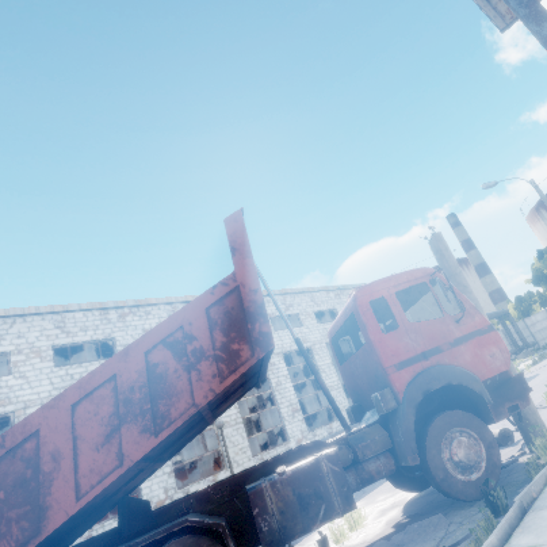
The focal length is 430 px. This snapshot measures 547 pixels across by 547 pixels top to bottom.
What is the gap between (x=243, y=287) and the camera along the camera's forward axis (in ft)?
25.3

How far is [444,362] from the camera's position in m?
7.52

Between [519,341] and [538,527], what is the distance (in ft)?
174

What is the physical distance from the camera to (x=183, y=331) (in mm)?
7405

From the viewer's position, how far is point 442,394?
7790 millimetres

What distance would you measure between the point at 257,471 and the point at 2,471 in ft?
11.5

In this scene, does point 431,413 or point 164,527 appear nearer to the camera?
point 164,527

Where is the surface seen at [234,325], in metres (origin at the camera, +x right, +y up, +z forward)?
(-0.60, -0.81, 7.48)

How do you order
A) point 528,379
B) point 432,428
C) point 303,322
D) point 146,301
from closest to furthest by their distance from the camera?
point 432,428, point 528,379, point 146,301, point 303,322

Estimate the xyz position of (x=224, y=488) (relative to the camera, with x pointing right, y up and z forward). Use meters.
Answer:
(-0.71, -3.24, 7.40)

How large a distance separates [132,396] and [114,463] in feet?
2.84

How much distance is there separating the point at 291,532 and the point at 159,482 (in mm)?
17499

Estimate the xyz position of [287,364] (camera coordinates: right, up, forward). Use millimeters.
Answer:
(1543, -8026, 41328)

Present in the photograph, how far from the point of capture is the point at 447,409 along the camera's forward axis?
25.3 feet

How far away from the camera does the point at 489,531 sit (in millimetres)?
5510

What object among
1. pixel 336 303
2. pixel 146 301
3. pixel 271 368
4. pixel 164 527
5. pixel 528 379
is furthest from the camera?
pixel 336 303

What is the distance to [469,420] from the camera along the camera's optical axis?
23.9 ft

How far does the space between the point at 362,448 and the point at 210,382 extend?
8.81 ft

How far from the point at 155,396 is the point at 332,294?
30.2 m

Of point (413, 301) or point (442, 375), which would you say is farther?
point (413, 301)

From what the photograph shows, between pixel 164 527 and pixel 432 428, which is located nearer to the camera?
pixel 164 527

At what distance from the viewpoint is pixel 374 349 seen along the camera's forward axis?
25.0 ft

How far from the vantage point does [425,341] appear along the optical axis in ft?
25.0
